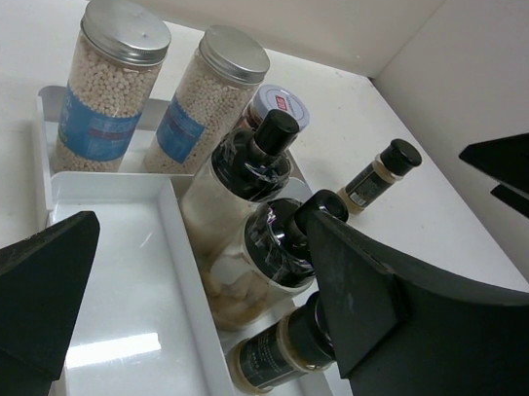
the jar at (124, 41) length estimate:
13.2 cm.
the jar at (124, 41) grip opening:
5.6 cm.
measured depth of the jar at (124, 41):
23.4 cm.
